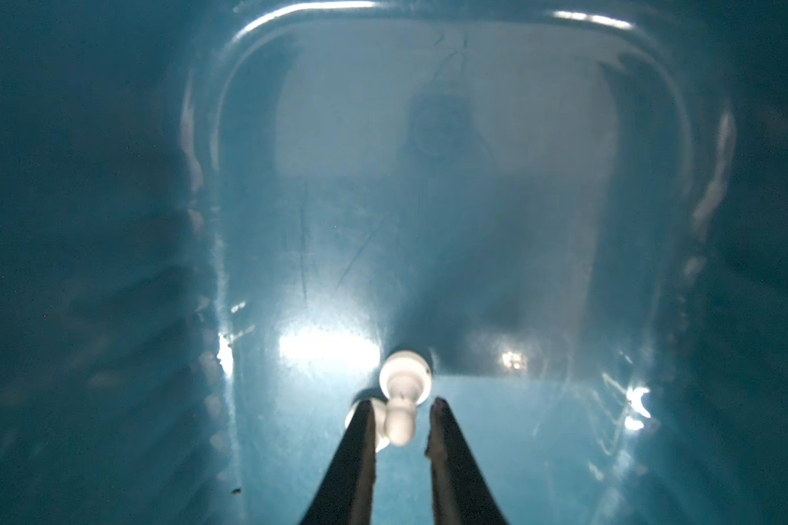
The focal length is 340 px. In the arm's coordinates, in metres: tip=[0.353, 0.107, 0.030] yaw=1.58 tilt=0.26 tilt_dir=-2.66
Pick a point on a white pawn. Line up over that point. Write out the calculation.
White pawn: at (402, 394)
Spot straight below the gripper: (395, 419)
Gap right in the picture ≈ 0.002 m
Gap up in the picture ≈ 0.006 m
Picture right, in the arm's axes = (cos(yaw), sin(yaw)) = (cos(1.58), sin(1.58)) = (-0.009, 1.000)
Picture up, in the arm's axes = (-sin(yaw), cos(yaw)) = (-1.000, -0.009)
Move = gap right * picture right + gap up * picture up = 0.002 * (-0.009, 1.000) + 0.006 * (-1.000, -0.009) = (-0.006, 0.002) m
Target = tip + move = (0.353, 0.107) + (-0.006, 0.002) = (0.347, 0.109) m
Distance to move = sqrt((-0.006)^2 + 0.002^2) = 0.006 m
Lined up already (within 0.02 m)? 0.006 < 0.02, so yes
